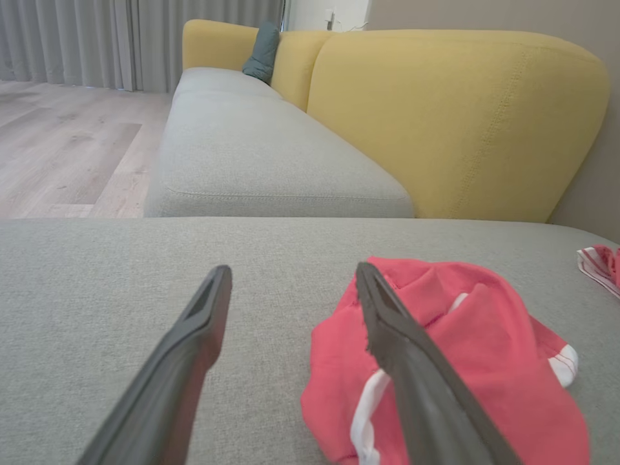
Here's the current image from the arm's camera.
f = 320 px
Which object has the greater depth, the garment at <480, 349> or the yellow backrest at <459, 123>?
Options: the garment | the yellow backrest
=> the yellow backrest
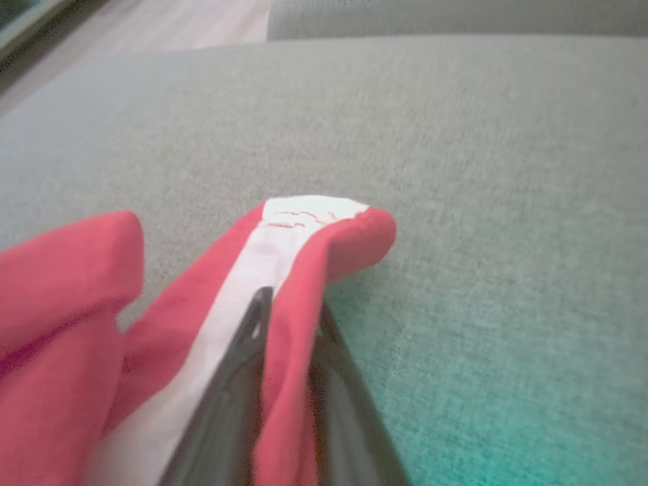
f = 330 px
Which object has the greater depth, pixel <252, 173> or pixel <540, 399>?
Options: pixel <540, 399> | pixel <252, 173>
=> pixel <252, 173>
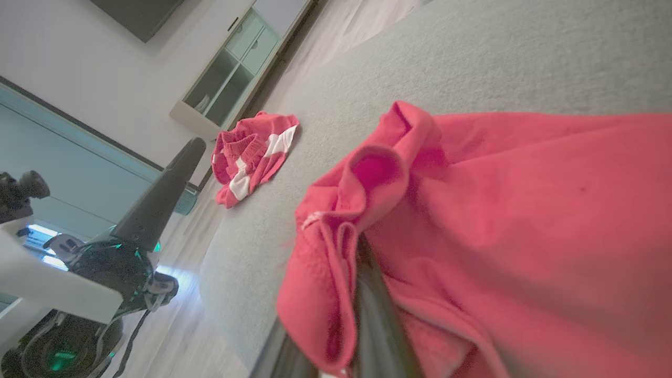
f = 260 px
Which object has the greater depth, the red cloth at <498, 210> or pixel <51, 79>?
Options: pixel <51, 79> | the red cloth at <498, 210>
=> pixel <51, 79>
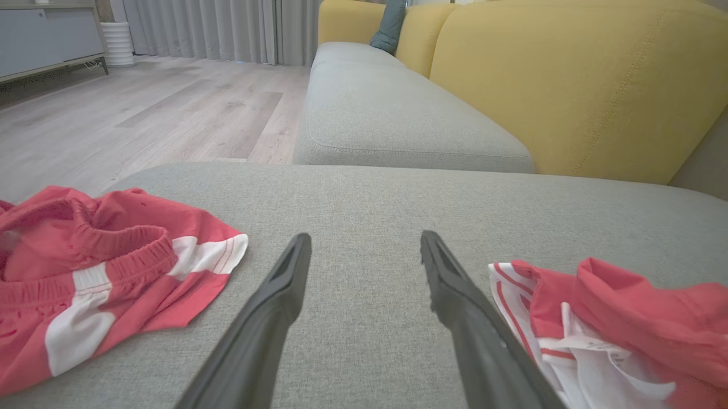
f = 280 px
Which object has the greater depth, pixel <616, 317> or pixel <617, 258>?
Options: pixel <616, 317> | pixel <617, 258>
=> pixel <617, 258>
